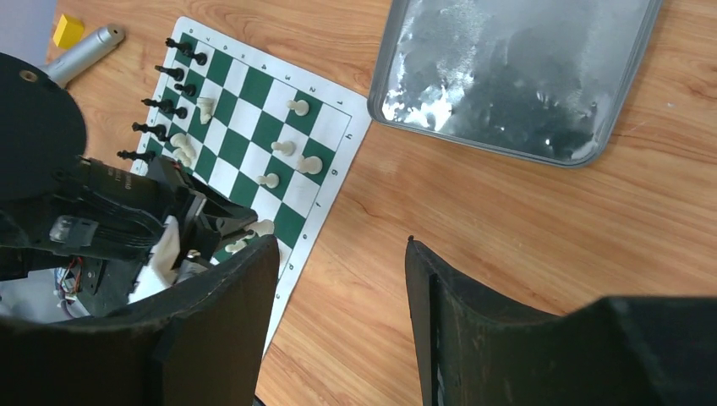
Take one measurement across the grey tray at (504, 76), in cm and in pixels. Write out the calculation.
True span ≈ 19.0 cm
Edge pixels: (384, 33), (629, 87)
Apparent span = √((629 − 384)² + (87 − 33)²) = 251 px
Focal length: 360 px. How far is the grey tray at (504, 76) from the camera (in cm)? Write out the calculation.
Distance = focal length × true span / apparent span = 360 × 19.0 / 251 = 27.3 cm
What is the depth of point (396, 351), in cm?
32.0
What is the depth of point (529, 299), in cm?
26.8
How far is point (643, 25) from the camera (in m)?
0.232
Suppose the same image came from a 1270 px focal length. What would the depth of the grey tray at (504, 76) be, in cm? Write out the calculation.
Distance = focal length × true span / apparent span = 1270 × 19.0 / 251 = 96.1 cm
